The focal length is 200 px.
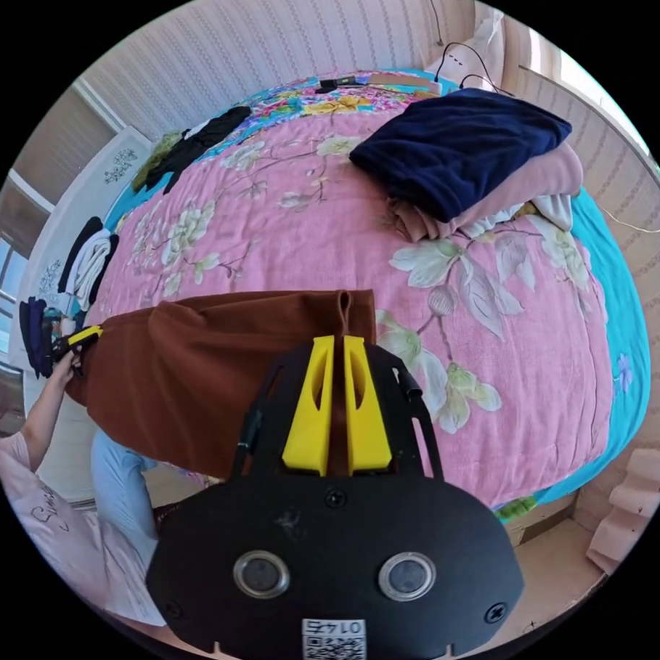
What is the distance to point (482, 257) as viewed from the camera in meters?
0.219

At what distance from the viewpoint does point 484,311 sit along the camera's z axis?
7.95 inches

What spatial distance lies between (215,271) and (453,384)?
0.385 meters

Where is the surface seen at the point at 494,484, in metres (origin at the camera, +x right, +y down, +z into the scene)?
(0.189, 0.176, 0.141)

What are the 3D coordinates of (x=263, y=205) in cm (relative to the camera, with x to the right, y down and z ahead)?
(-13.0, -24.0, 34.2)

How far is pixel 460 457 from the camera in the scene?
0.166m

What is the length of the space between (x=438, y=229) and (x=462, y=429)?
0.790 feet

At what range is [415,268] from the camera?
236 mm

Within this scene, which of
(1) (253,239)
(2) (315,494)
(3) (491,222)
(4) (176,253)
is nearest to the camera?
(2) (315,494)

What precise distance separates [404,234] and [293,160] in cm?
32.4

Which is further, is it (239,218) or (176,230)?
(176,230)

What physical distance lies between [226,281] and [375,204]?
0.267 metres

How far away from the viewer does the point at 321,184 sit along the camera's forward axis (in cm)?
32.2

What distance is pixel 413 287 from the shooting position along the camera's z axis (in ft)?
0.757

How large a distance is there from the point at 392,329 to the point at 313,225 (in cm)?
20.0

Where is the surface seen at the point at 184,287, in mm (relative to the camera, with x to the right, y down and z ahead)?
(-277, -83, 326)

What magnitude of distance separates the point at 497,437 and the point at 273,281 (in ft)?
1.132

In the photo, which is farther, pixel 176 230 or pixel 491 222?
pixel 176 230

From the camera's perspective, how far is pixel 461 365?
194 millimetres

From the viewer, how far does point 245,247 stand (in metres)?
0.317

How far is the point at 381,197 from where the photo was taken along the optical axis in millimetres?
287

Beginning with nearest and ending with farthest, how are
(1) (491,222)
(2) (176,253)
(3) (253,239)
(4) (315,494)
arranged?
1. (4) (315,494)
2. (1) (491,222)
3. (3) (253,239)
4. (2) (176,253)
